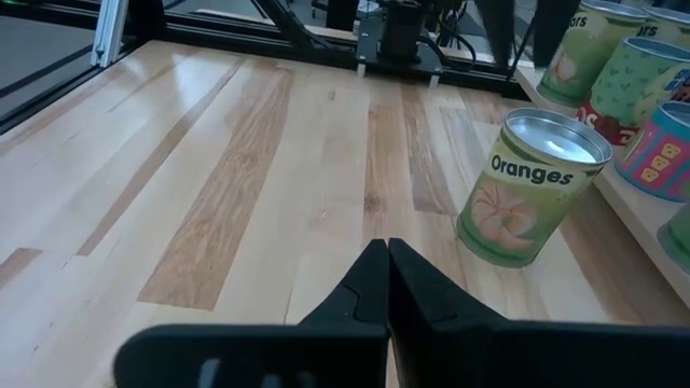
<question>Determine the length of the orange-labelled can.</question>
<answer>11.5 centimetres</answer>
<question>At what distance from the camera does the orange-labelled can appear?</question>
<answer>23.1 centimetres</answer>
